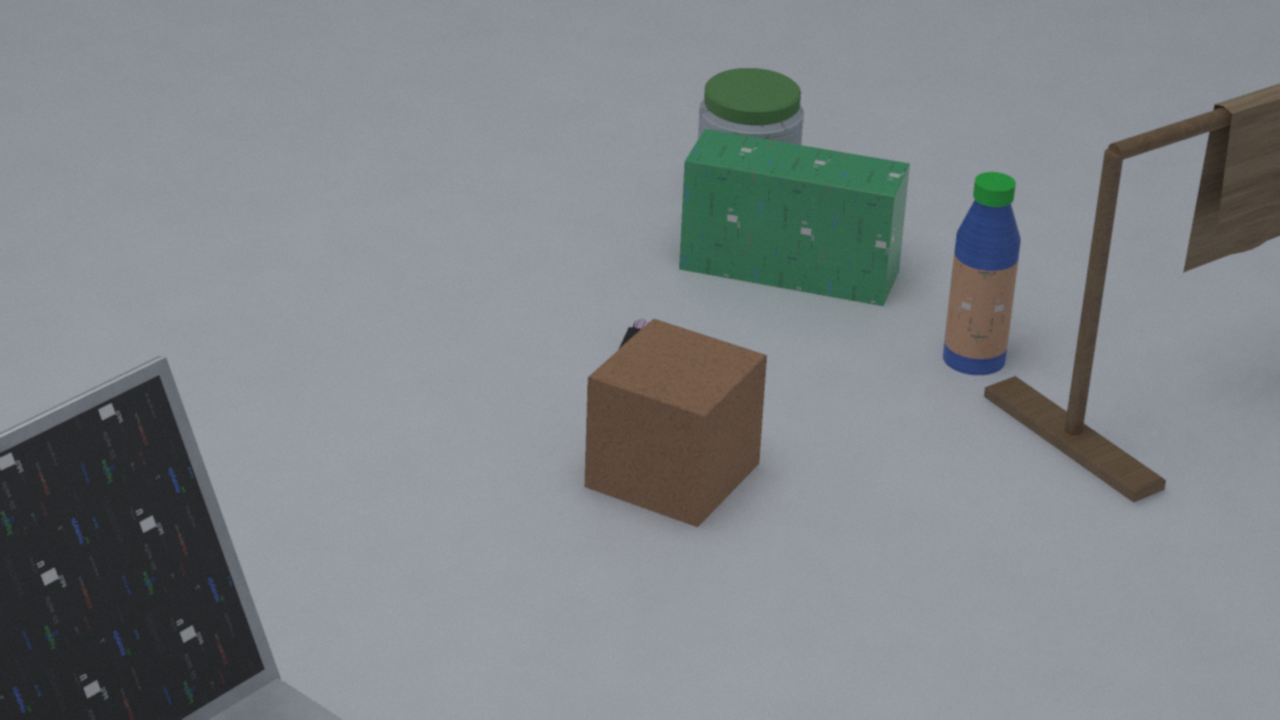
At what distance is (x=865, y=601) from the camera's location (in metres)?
1.770

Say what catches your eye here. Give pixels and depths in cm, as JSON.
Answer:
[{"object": "box", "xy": [793, 216], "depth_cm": 207.4}]

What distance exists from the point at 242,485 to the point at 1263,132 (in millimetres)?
755

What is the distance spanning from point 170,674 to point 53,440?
0.532 feet

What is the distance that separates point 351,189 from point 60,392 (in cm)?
36.9

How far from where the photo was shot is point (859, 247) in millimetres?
2071

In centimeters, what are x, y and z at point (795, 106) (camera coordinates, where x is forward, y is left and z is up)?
(215.5, -12.5, 20.4)

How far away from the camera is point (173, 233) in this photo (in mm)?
2150

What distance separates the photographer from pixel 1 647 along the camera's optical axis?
1.528 meters

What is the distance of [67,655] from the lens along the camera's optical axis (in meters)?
1.558

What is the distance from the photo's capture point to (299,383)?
196.9cm

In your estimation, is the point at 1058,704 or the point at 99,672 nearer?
the point at 99,672

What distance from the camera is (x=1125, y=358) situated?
2.040m

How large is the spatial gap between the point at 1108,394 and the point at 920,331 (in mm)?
156

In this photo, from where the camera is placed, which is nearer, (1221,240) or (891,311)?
(1221,240)

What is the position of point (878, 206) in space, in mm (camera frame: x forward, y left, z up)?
(2048, -182, 117)

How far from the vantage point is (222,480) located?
186.1cm

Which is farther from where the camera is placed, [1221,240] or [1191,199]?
[1191,199]
